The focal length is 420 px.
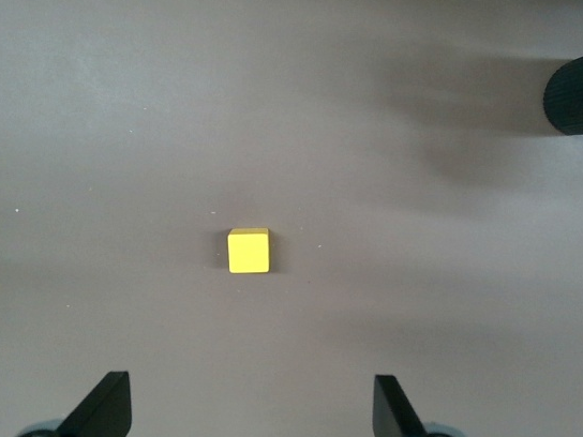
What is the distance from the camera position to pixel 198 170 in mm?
549

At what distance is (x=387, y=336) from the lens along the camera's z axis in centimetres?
58.8

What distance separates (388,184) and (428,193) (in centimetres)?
5.5

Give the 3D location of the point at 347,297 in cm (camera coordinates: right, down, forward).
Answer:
(7.8, 11.1, 57.9)

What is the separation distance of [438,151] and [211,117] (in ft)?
0.99

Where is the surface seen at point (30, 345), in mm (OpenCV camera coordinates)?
(-376, 183, 579)

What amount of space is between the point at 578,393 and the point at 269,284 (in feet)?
1.60

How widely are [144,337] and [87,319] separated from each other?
0.276ft

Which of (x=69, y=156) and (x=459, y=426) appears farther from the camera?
(x=459, y=426)

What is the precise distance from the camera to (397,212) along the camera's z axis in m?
0.56

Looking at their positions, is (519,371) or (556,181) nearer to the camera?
(556,181)

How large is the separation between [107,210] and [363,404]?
458 mm

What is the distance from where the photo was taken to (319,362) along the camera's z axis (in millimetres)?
592

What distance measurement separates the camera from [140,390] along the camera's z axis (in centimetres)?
59.3

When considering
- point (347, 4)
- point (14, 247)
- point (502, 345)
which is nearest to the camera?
point (347, 4)

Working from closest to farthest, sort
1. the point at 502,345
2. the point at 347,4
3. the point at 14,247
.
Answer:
the point at 347,4 → the point at 14,247 → the point at 502,345

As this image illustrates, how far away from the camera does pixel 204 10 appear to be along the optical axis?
52.1 cm

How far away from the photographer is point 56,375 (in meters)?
0.59

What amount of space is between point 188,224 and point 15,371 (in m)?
0.34

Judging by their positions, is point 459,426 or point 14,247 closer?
point 14,247

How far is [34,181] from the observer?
1.791 feet

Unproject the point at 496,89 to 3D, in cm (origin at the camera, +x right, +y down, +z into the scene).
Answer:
(26.4, -16.6, 54.3)

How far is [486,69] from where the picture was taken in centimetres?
53.9
